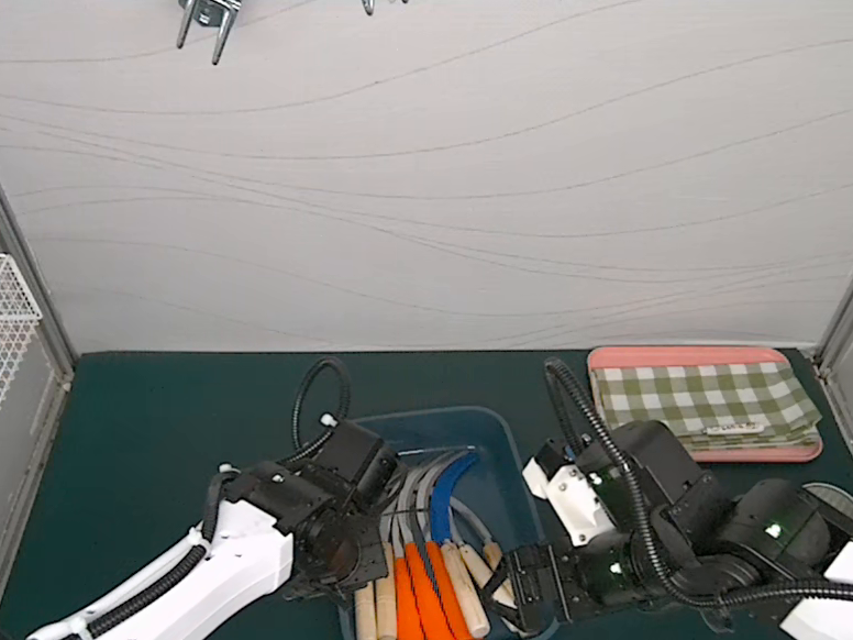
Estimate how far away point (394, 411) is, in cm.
107.3
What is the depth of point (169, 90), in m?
0.938
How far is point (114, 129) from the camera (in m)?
0.977
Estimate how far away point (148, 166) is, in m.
1.028
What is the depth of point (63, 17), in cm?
87.3
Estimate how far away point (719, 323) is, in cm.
123.1
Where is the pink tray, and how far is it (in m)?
(602, 360), 1.248 m
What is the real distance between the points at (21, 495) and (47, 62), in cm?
57.3
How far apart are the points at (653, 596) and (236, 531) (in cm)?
30.3
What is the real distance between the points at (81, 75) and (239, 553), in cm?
67.7
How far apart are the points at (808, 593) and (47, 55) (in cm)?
93.7
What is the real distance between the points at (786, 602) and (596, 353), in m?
0.796
